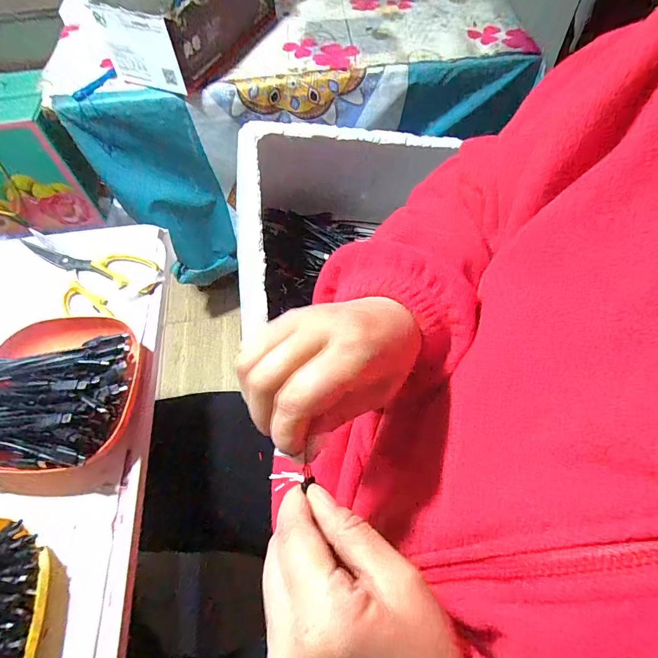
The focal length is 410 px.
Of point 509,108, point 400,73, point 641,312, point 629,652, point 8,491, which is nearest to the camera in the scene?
point 629,652

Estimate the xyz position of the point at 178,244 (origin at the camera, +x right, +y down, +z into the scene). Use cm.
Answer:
(-29.4, -16.6, 80.7)

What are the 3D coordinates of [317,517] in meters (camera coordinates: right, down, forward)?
(-0.006, 0.092, 0.201)

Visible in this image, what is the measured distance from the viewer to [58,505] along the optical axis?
33.0 centimetres

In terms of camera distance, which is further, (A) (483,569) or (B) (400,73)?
(B) (400,73)

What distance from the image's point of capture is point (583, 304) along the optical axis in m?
0.217

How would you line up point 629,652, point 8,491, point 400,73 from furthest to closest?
point 400,73, point 8,491, point 629,652

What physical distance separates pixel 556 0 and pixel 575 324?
4.060ft

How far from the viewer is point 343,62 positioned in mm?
584

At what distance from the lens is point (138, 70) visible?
55.8cm

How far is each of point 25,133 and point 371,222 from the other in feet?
1.975

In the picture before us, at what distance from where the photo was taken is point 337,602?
0.160 m

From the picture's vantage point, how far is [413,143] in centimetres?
59.8

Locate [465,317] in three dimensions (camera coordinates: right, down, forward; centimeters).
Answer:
(8.9, -0.8, 26.9)

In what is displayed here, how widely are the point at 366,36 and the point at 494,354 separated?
56.8cm

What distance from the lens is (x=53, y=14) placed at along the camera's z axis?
0.657 metres

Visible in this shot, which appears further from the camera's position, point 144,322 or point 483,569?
point 144,322

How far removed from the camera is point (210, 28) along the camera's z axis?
1.783 feet

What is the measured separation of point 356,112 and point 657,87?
1.608ft

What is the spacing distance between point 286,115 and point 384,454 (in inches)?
20.73

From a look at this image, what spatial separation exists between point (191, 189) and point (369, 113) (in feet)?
1.090

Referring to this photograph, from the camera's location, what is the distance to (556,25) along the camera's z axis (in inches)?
43.98

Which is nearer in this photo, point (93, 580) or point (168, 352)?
point (93, 580)
